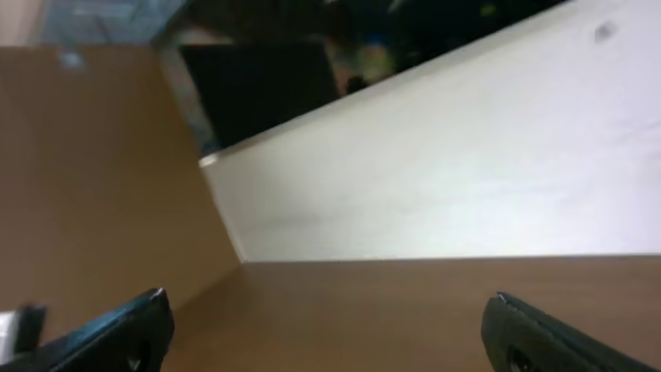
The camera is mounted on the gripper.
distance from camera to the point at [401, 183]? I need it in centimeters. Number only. 71.3
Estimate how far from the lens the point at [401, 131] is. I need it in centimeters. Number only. 67.8
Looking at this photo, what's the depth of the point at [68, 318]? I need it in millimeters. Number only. 784
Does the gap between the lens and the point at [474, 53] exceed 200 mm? yes
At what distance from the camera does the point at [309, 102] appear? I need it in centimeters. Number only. 154.0
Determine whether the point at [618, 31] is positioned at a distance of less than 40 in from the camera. yes
